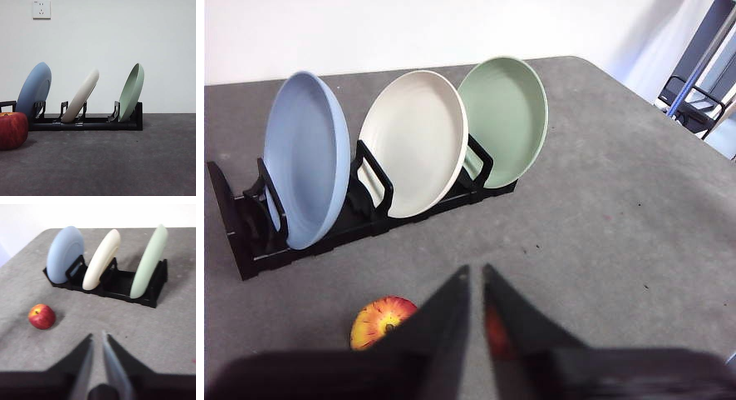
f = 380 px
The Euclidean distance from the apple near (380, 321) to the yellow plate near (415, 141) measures 26 centimeters.
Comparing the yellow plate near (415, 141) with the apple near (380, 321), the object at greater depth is the yellow plate.
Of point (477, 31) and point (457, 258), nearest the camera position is point (457, 258).
